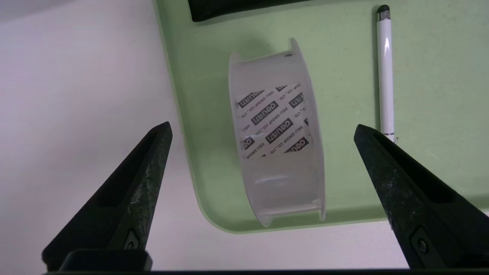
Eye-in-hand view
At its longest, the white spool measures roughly eighty-three millimetres.
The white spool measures thirty-seven millimetres across.
